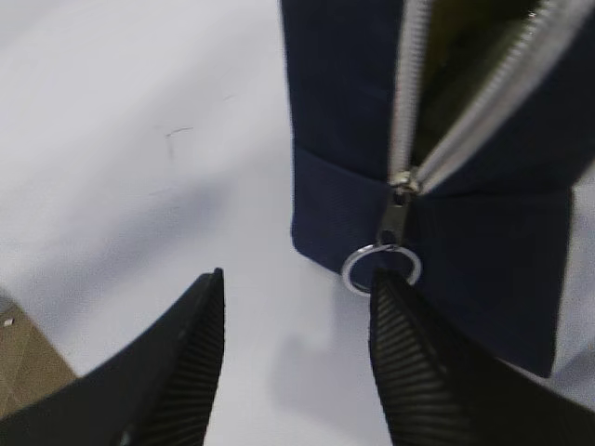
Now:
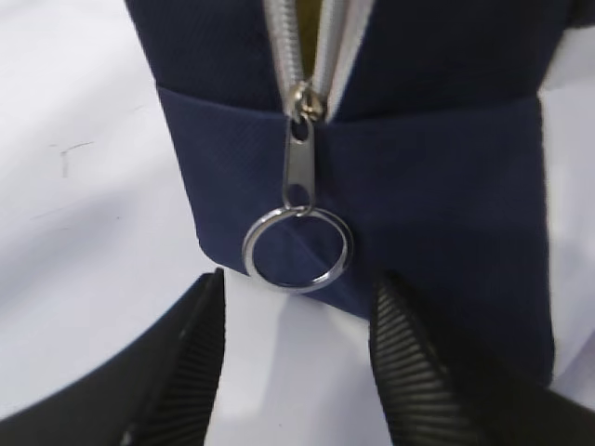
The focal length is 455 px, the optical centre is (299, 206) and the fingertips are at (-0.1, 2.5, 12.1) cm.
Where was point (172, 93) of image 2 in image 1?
[305, 152]
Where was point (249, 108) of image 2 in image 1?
[363, 174]
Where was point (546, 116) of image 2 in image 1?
[575, 203]
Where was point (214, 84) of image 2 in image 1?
[340, 154]
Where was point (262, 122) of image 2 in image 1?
[370, 185]
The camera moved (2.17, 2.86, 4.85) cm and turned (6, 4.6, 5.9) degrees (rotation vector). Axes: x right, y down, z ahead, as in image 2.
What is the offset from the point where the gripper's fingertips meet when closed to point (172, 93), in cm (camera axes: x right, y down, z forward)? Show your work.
Match in image 1: (305, 152)
Lens distortion: small
Corrected for the turn = (305, 152) rotated by (-6, -4.6, -5.9) degrees = (265, 201)
Shift in y = 201 - 93 = 108 px
Pixels from centre = 201 - 206 = -5 px
Depth = (focal length * move down - pixels from centre * move ahead) / shift = (455 * 2.86 - (-5) * 4.85) / 108 = (1301.3 - (-24.25)) / 108 = 1325.55 / 108 = 12.3 cm
Right of the camera = (x - centre x) * depth / focal length = (172 - 299) * 12.3 / 455 = -3.4 cm
Down from the camera = (y - centre y) * depth / focal length = (93 - 206) * 12.3 / 455 = -3.1 cm
Offset = (right, down, depth) - fingertips = (-3.4, -3.1, 12.3) - (-0.1, 2.5, 12.1) = (-3.3, -5.6, 0.2) cm
If I closed now, would that point be between the fingertips? no
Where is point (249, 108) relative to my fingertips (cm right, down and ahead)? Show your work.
Match in image 1: (363, 174)
Lens distortion: small
Corrected for the turn = (363, 174) rotated by (-6, -4.6, -5.9) degrees = (325, 217)
Shift in y = 217 - 108 = 109 px
Pixels from centre = 217 - 206 = 11 px
Depth = (focal length * move down - pixels from centre * move ahead) / shift = (455 * 2.86 - 11 * 4.85) / 109 = (1301.3 - 53.35) / 109 = 1247.95 / 109 = 11.4 cm
Right of the camera = (x - centre x) * depth / focal length = (249 - 299) * 11.4 / 455 = -1.3 cm
Down from the camera = (y - centre y) * depth / focal length = (108 - 206) * 11.4 / 455 = -2.5 cm
Offset = (right, down, depth) - fingertips = (-1.3, -2.5, 11.4) - (-0.1, 2.5, 12.1) = (-1.2, -5.0, -0.7) cm
If I closed now, would that point be between the fingertips? no
